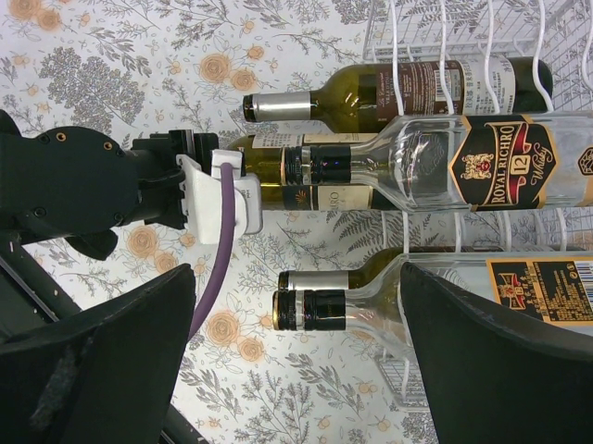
To grab the rack at pixel <439, 31>, do I steer left or right?
Right.

I want to know the distance between the gripper fingertips and the wine bottle at pixel <515, 161>. Measure in meters. Roughly is fine.
About 0.17 m.

In the direction the gripper is pointing, how far off is the rack at pixel <439, 31>, in meters? Roughly is fine.
About 0.39 m.

